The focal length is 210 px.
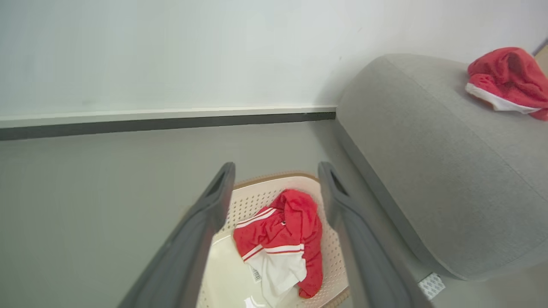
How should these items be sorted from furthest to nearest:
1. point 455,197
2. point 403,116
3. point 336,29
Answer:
point 336,29 → point 403,116 → point 455,197

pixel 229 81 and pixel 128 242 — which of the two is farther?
pixel 229 81

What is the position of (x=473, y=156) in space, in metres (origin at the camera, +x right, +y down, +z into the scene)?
(0.382, -0.012, 0.381)

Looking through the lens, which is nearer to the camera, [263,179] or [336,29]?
[263,179]

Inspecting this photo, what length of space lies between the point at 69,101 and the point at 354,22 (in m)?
0.777

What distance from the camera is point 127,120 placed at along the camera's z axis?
56.5 cm

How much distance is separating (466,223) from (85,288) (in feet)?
2.367

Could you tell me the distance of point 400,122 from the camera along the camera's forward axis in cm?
49.4

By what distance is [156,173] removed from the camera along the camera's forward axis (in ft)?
1.734

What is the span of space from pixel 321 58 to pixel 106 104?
2.015 feet

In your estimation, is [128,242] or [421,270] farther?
[421,270]

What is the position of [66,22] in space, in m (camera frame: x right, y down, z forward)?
(-0.405, -0.273, 0.372)

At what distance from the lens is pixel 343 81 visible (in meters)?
0.732

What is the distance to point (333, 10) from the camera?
539 mm

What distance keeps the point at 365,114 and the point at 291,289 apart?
19.09 inches

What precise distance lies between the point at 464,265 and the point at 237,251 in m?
0.473

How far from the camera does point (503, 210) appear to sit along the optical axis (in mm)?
342

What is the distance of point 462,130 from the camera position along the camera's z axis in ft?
1.322

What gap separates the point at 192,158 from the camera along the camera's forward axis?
0.587 m

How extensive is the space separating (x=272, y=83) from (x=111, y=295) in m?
0.635

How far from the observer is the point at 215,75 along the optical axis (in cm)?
56.3

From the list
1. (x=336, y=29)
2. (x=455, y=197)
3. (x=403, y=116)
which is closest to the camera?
(x=455, y=197)

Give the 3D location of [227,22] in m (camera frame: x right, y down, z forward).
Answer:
(-0.109, -0.329, 0.478)
